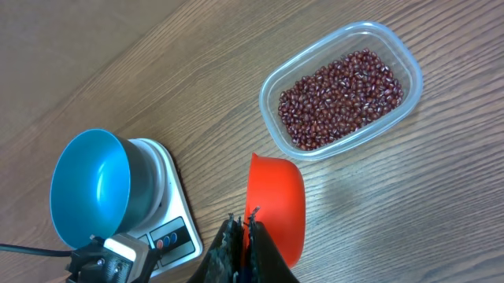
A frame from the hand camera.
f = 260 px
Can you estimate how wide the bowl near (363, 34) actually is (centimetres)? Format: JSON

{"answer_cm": 15.7}

